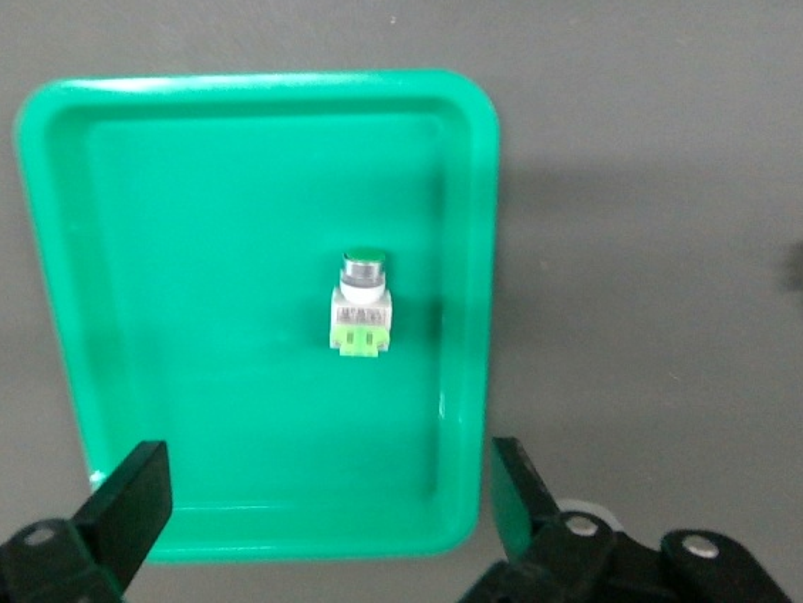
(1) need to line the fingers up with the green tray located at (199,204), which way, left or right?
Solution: Pretty sure it's left.
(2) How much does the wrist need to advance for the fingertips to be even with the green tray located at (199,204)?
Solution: Estimated 0.183 meters.
